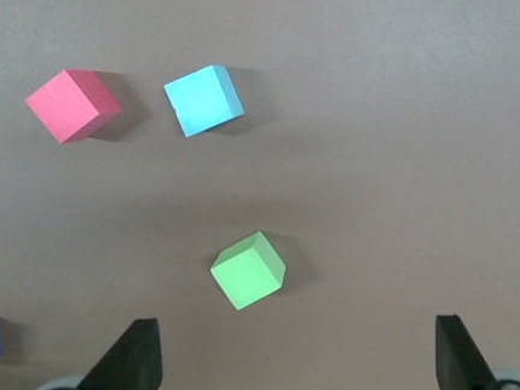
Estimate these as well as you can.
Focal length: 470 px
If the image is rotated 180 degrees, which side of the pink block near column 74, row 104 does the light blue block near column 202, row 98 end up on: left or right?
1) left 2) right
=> 1
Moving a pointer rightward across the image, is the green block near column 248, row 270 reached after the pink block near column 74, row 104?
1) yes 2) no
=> 1
